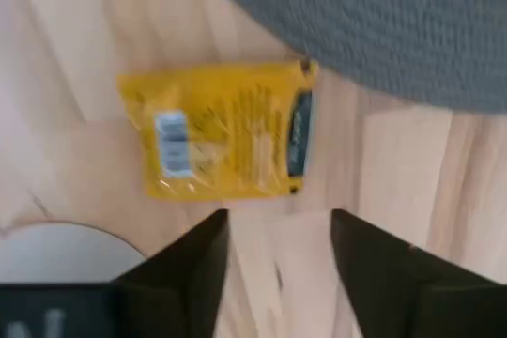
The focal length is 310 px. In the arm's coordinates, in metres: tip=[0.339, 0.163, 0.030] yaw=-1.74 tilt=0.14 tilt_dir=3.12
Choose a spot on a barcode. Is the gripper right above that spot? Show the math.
Barcode: pixel (171, 120)
Spot straight below the gripper: (275, 180)
Error right in the image ≈ -0.042 m
Error up in the image ≈ 0.030 m
Image right, in the arm's axes = (cos(yaw), sin(yaw)) = (cos(-1.74), sin(-1.74)) = (-0.168, -0.986)
Image up, in the arm's axes = (-sin(yaw), cos(yaw)) = (0.986, -0.168)
Move = error right × image right + error up × image up = -0.042 × (-0.168, -0.986) + 0.030 × (0.986, -0.168) = (0.037, 0.036) m
New position = tip + move = (0.339, 0.163) + (0.037, 0.036) = (0.376, 0.199) m
Distance to move = √(0.037² + 0.036²) = 0.052 m
Lined up (within 0.02 m)? 0.052 ≥ 0.02, so no
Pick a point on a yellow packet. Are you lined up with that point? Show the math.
Yellow packet: pixel (221, 116)
Spot straight below the gripper: (275, 180)
Error right in the image ≈ -0.023 m
Error up in the image ≈ 0.032 m
Image right, in the arm's axes = (cos(yaw), sin(yaw)) = (cos(-1.74), sin(-1.74)) = (-0.168, -0.986)
Image up, in the arm's axes = (-sin(yaw), cos(yaw)) = (0.986, -0.168)
Move = error right × image right + error up × image up = -0.023 × (-0.168, -0.986) + 0.032 × (0.986, -0.168) = (0.035, 0.017) m
New position = tip + move = (0.339, 0.163) + (0.035, 0.017) = (0.374, 0.180) m
Distance to move = √(0.035² + 0.017²) = 0.039 m
Lined up (within 0.02 m)? 0.039 ≥ 0.02, so no
